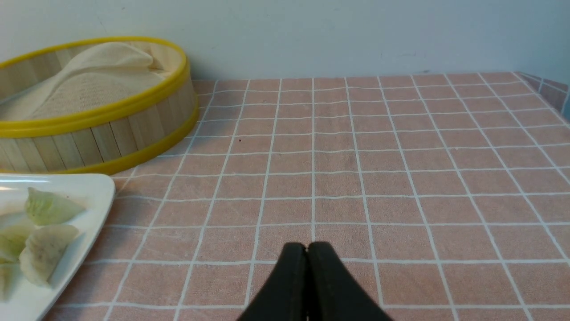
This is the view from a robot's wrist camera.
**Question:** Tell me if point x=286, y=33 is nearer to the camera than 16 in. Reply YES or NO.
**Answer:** NO

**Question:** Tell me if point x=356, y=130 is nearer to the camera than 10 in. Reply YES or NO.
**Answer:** NO

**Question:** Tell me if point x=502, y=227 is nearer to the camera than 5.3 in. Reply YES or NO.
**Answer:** NO

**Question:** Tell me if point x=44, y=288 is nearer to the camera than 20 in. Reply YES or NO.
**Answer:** YES

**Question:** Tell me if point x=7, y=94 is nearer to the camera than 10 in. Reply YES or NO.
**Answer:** NO

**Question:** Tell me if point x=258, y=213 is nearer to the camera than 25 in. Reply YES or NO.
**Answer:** YES

